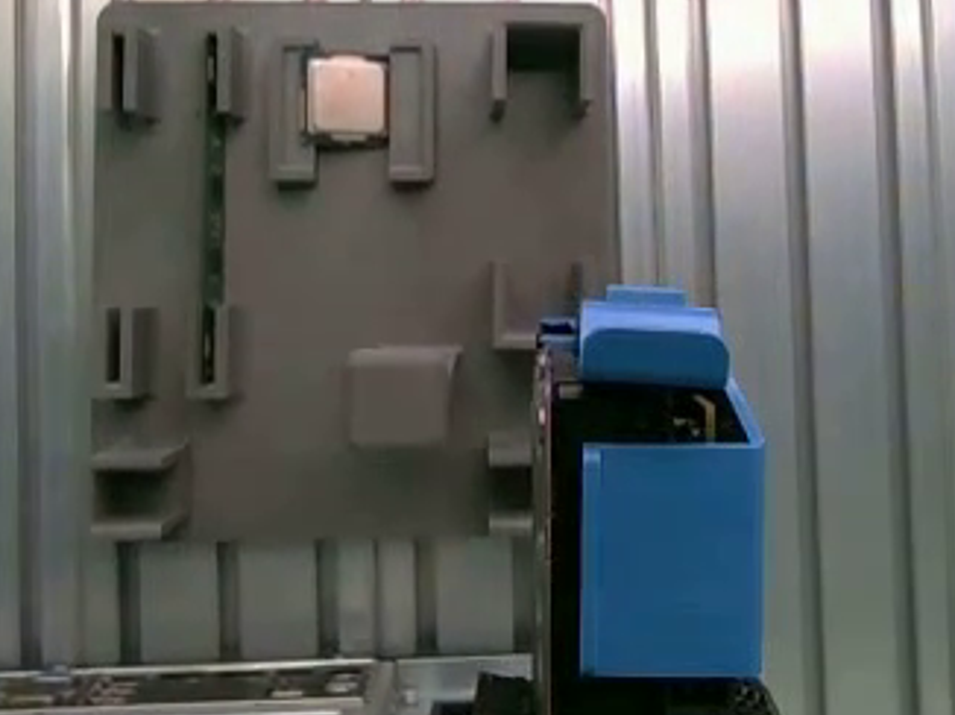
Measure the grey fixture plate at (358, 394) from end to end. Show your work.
Real size ~ 21.2 cm
Opposite edges: (354, 7), (354, 534)
Size in pixels = 534 - 7 = 527 px
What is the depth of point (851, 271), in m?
0.48
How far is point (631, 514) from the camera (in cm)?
12.4
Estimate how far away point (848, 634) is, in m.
0.48
